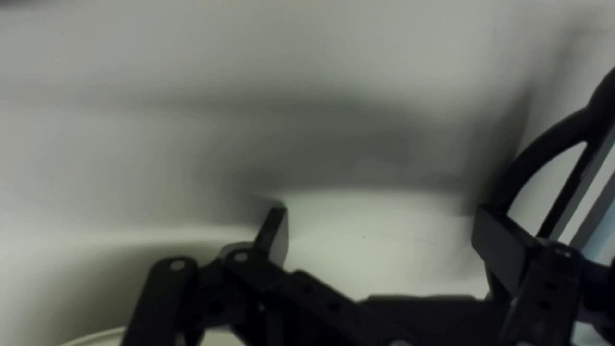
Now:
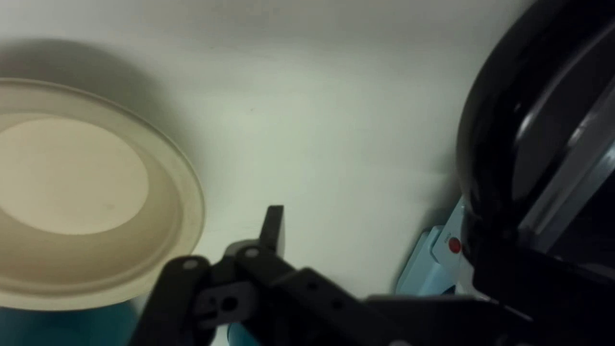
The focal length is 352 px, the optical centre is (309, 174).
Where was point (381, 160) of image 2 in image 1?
hidden
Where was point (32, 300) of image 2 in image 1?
out of view
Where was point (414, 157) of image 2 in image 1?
hidden
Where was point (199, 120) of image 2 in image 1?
hidden
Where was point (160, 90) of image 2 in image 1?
hidden
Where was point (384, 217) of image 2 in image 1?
out of view
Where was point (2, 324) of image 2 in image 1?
out of view
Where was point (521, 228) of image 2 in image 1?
moved
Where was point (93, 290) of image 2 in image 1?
out of view
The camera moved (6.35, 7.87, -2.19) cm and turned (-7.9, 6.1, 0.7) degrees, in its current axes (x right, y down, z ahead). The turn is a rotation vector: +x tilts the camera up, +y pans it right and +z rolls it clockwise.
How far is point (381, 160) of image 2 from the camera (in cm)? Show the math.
Same point in image 1: hidden, so can't triangulate
Depth ≈ 28.4 cm
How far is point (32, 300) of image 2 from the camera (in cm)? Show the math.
Same point in image 1: out of view, so can't triangulate
Depth ≈ 21.8 cm
